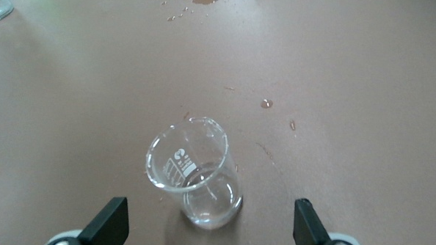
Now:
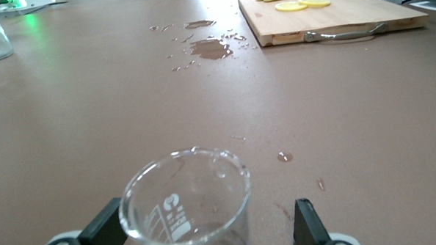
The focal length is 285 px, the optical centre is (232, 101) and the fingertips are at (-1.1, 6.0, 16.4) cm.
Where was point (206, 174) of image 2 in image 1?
[200, 134]
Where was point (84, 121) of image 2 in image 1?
[100, 80]
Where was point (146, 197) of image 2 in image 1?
[161, 156]
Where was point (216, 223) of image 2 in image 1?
[213, 162]
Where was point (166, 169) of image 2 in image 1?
[171, 136]
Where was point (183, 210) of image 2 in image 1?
[188, 157]
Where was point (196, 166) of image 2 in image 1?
[193, 130]
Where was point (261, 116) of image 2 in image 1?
[249, 65]
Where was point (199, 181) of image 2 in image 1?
[197, 139]
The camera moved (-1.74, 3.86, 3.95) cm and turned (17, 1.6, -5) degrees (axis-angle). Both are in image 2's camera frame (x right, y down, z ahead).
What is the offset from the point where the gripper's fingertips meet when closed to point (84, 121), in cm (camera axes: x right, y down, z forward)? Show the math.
In image 1: (100, 80)
Lens distortion: small
Corrected for the turn = (100, 80) rotated by (-17, -1.6, 5) degrees = (87, 154)
Parallax in y = 154 - 121 = 33 px
Pixels from centre = 154 - 101 = 53 px
Depth = (focal length * move down - pixels from centre * move ahead) / parallax = (285 * 3.86 - 53 * 3.95) / 33 = (1100.1 - 209.35) / 33 = 890.75 / 33 = 27.0 cm
Right of the camera = (x - centre x) * depth / focal length = (84 - 232) * 27.0 / 285 = -14.0 cm
Down from the camera = (y - centre y) * depth / focal length = (121 - 101) * 27.0 / 285 = 1.9 cm
From the fingertips = (right, down, depth) - fingertips = (-14.0, 1.9, 27.0) - (-1.1, 6.0, 16.4) = (-12.9, -4.1, 10.6) cm
Between the fingers? no
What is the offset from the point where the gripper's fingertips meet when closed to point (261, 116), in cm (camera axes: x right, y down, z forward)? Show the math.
In image 1: (249, 65)
Lens distortion: small
Corrected for the turn = (249, 65) rotated by (-17, -1.6, 5) degrees = (240, 151)
Parallax in y = 151 - 116 = 35 px
Pixels from centre = 151 - 101 = 50 px
Depth = (focal length * move down - pixels from centre * move ahead) / parallax = (285 * 3.86 - 50 * 3.95) / 35 = (1100.1 - 197.5) / 35 = 902.6 / 35 = 25.8 cm
Right of the camera = (x - centre x) * depth / focal length = (261 - 232) * 25.8 / 285 = 2.6 cm
Down from the camera = (y - centre y) * depth / focal length = (116 - 101) * 25.8 / 285 = 1.4 cm
From the fingertips = (right, down, depth) - fingertips = (2.6, 1.4, 25.8) - (-1.1, 6.0, 16.4) = (3.7, -4.6, 9.4) cm
Between the fingers? no
